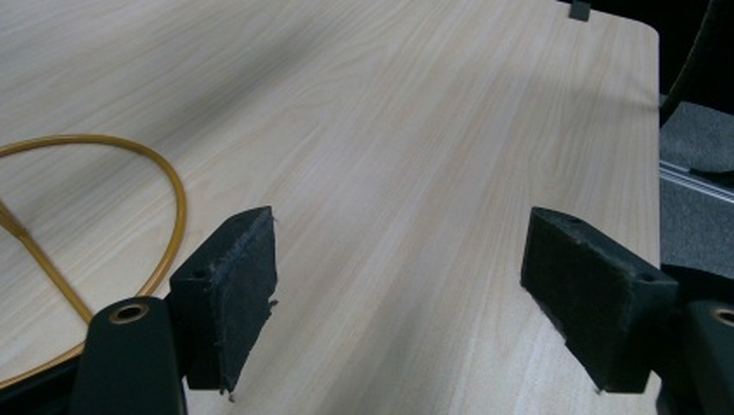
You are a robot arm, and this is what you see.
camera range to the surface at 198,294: 2.7 inches
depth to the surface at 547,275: 3.6 inches
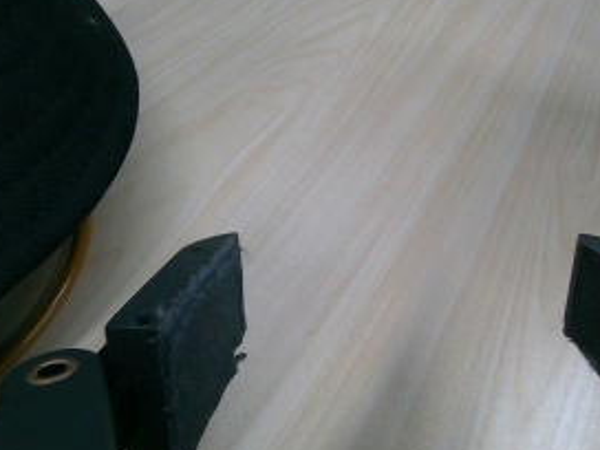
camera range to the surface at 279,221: 8.5 inches
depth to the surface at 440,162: 9.4 inches
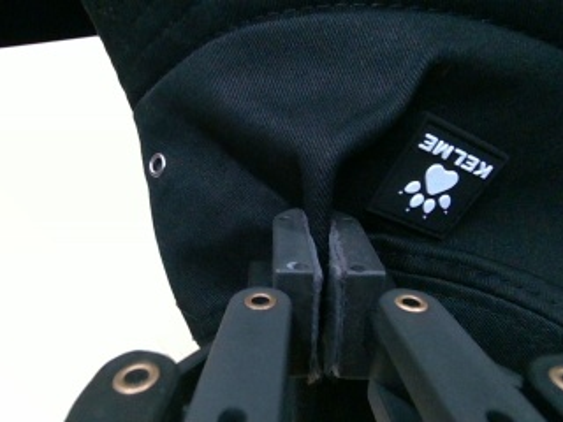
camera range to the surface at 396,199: 4.2 inches
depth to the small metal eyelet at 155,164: 5.2 inches
